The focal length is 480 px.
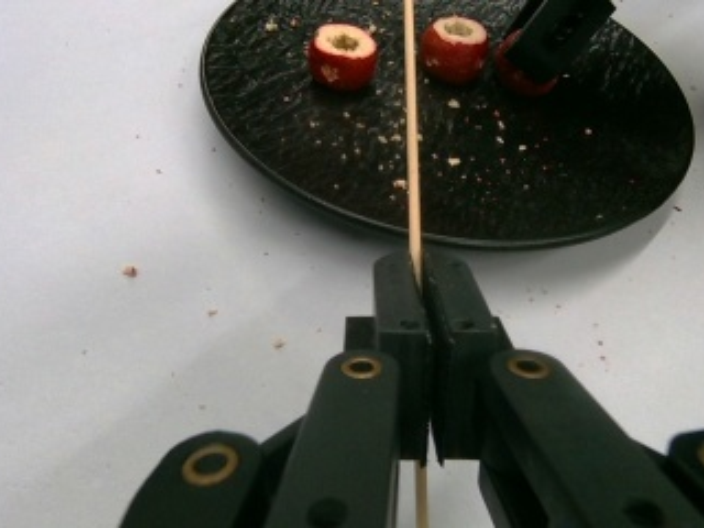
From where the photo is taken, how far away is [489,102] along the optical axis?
0.214 m

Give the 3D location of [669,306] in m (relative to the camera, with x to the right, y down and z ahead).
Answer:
(0.112, 0.015, 0.164)

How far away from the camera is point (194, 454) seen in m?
0.058

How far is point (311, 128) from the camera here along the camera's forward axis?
0.188 meters

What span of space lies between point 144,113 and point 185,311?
0.341ft

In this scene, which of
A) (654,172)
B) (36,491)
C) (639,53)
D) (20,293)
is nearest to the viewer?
(36,491)

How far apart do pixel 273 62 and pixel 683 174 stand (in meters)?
0.171

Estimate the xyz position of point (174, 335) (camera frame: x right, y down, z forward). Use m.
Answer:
(-0.054, 0.022, 0.147)

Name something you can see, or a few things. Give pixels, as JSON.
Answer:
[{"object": "thin wooden skewer", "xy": [412, 133]}]

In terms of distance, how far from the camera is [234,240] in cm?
17.0

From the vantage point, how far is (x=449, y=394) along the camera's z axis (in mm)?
76

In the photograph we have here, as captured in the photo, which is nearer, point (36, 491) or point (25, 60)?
point (36, 491)

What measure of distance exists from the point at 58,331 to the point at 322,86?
0.454ft

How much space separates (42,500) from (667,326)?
0.192m

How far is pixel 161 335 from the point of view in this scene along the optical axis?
0.147 m

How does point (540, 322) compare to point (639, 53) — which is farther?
point (639, 53)

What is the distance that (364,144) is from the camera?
187 millimetres

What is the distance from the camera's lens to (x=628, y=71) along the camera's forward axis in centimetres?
22.0
